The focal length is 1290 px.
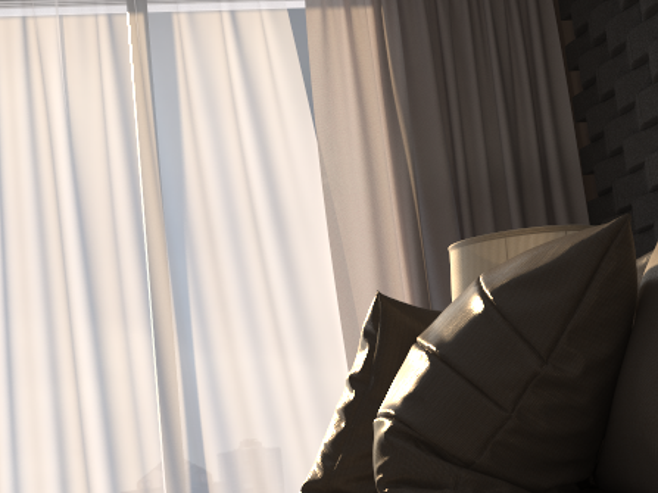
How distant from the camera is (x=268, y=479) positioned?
4527 mm

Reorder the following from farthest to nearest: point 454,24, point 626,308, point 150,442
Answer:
1. point 454,24
2. point 150,442
3. point 626,308

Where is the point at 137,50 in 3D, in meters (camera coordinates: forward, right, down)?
(4.63, -0.69, -0.70)

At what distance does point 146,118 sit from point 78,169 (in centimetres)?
30

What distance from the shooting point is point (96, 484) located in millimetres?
4437

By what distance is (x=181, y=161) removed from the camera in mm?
4612

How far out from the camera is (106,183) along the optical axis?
4527 millimetres

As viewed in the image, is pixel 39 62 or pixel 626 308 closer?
pixel 626 308

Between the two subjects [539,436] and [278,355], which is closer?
[539,436]

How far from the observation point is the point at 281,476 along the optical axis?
4530mm

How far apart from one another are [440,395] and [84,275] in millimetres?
2826

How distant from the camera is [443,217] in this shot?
4718mm

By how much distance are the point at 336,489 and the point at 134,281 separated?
7.59 feet

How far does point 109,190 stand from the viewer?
4.54m

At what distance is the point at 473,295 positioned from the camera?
1968mm

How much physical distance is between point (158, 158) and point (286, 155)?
1.51 ft

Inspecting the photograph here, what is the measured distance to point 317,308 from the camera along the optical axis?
4.63 m

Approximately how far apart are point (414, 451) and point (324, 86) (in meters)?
3.02

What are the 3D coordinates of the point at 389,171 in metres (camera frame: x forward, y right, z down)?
(4.81, 0.22, -0.28)

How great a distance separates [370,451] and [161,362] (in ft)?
7.32

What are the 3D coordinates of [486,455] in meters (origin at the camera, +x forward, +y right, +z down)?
(1.86, 0.22, 0.30)

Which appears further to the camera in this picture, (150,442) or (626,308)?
(150,442)

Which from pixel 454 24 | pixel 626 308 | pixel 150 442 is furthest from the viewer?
pixel 454 24
